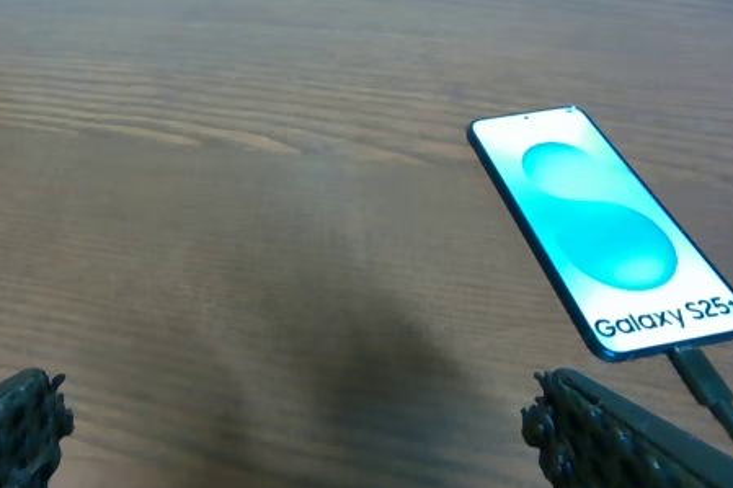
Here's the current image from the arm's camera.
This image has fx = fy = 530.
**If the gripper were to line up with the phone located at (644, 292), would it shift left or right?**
right

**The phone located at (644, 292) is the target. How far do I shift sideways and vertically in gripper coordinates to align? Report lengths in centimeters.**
16.1 to the right; 6.5 down

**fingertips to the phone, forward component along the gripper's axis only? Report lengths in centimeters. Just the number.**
12.9

